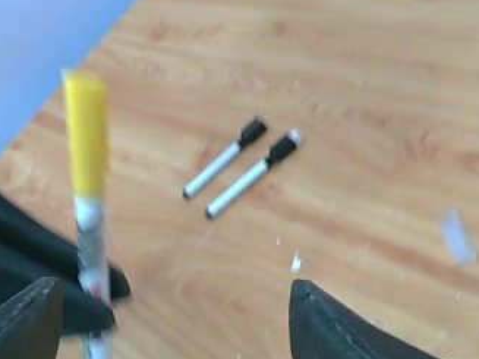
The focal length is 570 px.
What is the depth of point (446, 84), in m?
0.48
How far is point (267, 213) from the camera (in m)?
0.49
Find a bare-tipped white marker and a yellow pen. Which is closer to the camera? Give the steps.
Bare-tipped white marker: at (292, 141), depth ≈ 51.0 cm
Yellow pen: at (84, 88), depth ≈ 17.2 cm
Depths: 17.2 < 51.0
Closer: yellow pen
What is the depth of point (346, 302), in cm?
41.1
